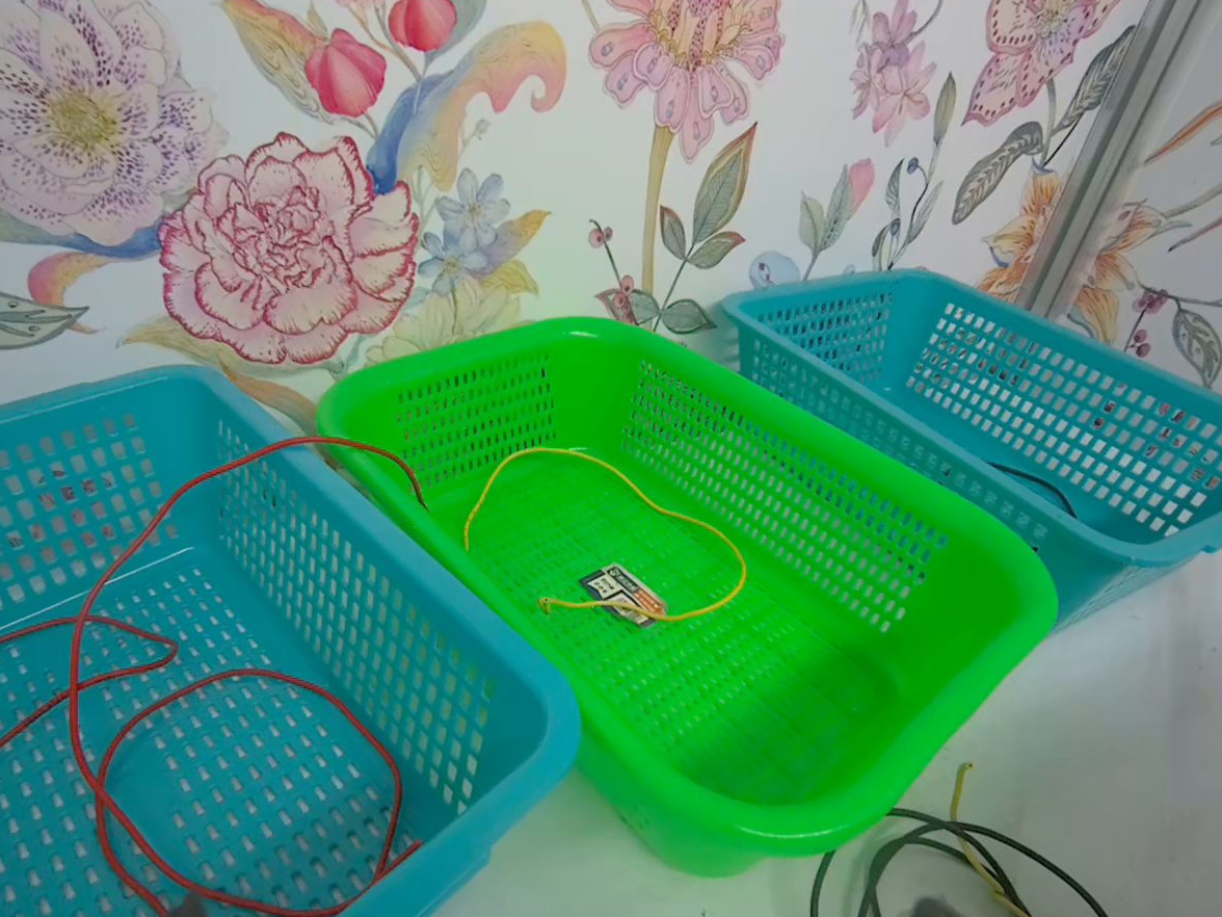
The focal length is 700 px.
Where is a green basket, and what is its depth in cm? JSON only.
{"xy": [769, 715], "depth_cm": 38.3}
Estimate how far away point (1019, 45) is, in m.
0.586
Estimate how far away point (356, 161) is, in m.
0.423
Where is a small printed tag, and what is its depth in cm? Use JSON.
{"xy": [609, 581], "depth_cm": 45.3}
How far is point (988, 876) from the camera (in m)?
0.326
